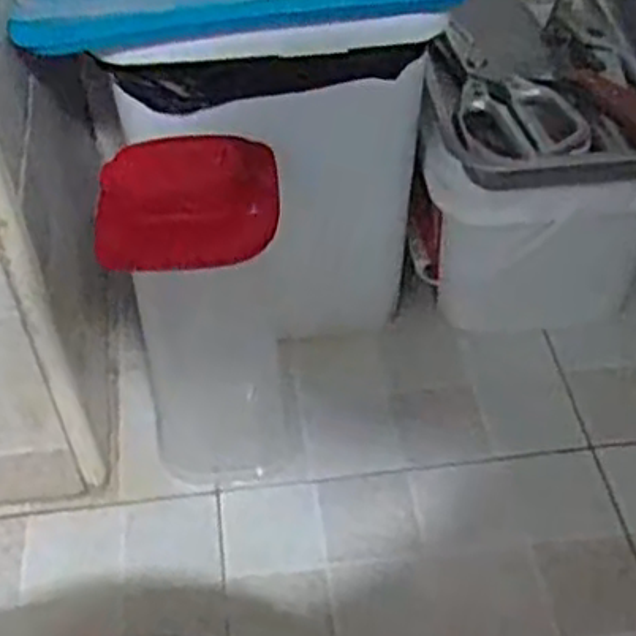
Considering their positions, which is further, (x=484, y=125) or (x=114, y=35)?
(x=484, y=125)

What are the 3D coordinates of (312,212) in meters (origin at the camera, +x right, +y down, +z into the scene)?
(-0.004, -0.081, 0.737)

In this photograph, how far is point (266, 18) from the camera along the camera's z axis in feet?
1.897

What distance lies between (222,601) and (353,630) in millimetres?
93

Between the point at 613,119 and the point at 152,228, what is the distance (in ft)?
1.138

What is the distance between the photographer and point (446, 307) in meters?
0.868

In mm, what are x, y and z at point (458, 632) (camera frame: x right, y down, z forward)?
(94, 212, 680)

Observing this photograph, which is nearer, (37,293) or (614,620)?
(37,293)

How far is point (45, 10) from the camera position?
57.8cm

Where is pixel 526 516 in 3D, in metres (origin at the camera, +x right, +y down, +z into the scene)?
(0.154, 0.146, 0.742)

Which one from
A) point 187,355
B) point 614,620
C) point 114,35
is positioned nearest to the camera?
point 114,35

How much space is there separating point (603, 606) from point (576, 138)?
0.323m

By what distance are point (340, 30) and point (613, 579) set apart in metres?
0.423

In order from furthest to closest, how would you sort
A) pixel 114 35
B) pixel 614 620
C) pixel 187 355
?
1. pixel 187 355
2. pixel 614 620
3. pixel 114 35

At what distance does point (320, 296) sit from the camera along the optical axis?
774mm

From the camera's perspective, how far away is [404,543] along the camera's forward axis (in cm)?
72.7

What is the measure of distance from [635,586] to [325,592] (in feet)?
0.702

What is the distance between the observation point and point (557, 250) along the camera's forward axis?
834mm

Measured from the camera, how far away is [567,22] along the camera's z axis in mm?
789

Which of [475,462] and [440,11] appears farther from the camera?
[475,462]

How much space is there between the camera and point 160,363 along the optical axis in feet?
2.472

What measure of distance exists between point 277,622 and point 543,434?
25.9 centimetres

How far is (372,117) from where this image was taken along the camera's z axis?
69.2 centimetres
